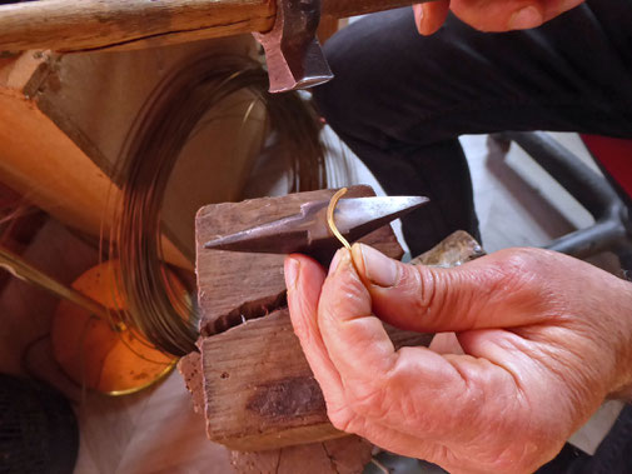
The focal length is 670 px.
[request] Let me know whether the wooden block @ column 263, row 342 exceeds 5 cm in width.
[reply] Yes.
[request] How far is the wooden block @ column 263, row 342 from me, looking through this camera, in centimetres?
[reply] About 23.7 cm.
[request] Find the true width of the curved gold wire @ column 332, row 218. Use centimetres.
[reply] About 0.2 cm.
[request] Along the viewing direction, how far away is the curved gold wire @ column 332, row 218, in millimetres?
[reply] About 221 mm.
